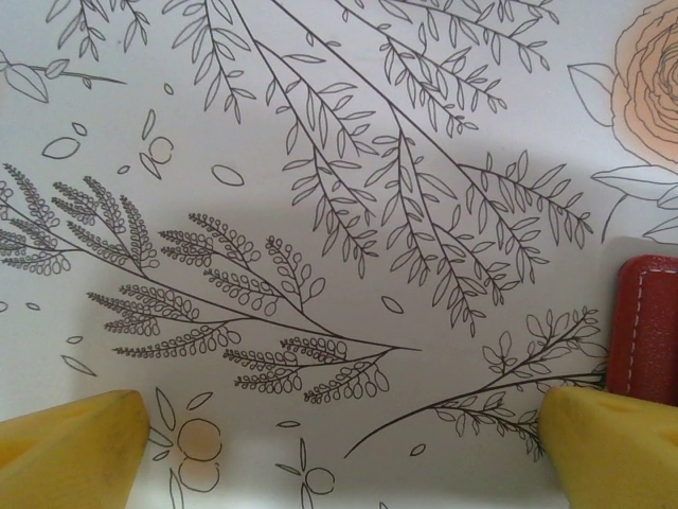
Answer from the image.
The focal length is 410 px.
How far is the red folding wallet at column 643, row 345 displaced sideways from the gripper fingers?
Right by 6.3 centimeters.
